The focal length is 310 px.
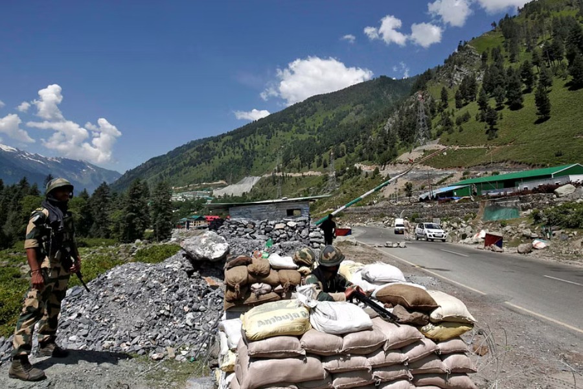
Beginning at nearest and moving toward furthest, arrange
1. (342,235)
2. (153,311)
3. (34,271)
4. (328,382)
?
1. (328,382)
2. (34,271)
3. (153,311)
4. (342,235)

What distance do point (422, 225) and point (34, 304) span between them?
94.2ft

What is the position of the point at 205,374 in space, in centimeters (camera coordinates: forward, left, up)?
(534, 148, -310)

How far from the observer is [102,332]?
22.0ft

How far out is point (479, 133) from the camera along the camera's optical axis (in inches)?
2648

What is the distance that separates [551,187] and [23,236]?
75.5m

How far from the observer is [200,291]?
25.9ft

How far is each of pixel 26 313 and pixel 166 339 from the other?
292 cm

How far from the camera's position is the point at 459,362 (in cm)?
380

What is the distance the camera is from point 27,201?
198ft

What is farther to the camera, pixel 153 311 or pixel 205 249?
pixel 205 249

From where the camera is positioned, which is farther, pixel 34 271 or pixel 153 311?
pixel 153 311

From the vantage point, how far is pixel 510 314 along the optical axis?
7105 mm

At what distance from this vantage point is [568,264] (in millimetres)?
13781

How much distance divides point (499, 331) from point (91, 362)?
7412 millimetres

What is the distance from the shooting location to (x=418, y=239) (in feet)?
91.3

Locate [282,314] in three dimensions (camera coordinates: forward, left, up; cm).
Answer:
(340, 10, -131)

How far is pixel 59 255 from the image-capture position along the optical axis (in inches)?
180

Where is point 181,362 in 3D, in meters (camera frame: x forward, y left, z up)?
(5.86, 2.09, -3.17)

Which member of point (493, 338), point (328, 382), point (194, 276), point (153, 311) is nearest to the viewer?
point (328, 382)

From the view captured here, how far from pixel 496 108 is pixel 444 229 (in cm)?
6346

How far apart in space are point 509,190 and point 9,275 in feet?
155
